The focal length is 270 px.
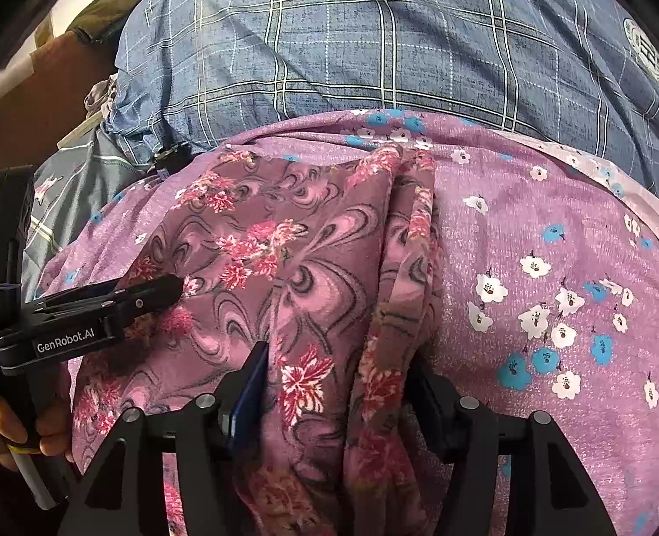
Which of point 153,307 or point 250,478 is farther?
point 153,307

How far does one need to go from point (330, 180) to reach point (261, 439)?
0.161m

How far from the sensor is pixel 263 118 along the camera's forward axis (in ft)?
1.078

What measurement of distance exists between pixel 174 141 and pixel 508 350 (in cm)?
53.0

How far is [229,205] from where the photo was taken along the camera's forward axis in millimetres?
183

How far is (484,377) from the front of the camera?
0.113 meters

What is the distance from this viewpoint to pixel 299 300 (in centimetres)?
10.3

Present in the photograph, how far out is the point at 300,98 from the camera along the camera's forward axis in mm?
301

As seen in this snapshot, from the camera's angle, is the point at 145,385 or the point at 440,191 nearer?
the point at 145,385

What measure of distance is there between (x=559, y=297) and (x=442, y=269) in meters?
0.088

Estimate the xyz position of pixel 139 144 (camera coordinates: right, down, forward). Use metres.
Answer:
(-0.374, -0.248, 0.387)

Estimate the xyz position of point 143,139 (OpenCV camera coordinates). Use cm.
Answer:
(-36.5, -25.5, 38.5)

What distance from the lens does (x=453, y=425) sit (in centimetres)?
6.4

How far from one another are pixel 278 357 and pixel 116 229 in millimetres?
317

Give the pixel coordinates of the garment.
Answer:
(288, 261)

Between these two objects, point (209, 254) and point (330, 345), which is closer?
point (330, 345)

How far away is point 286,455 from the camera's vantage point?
0.074 meters

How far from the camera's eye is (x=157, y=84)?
32.1cm
